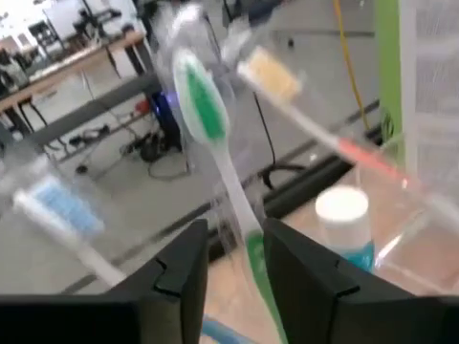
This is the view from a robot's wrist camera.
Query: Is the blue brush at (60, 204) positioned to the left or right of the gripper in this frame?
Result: left
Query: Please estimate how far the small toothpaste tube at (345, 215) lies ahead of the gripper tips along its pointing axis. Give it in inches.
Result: 0.9 in
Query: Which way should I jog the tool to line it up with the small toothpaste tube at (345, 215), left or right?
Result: right
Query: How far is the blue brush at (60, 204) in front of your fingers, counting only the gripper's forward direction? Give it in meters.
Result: 0.006 m
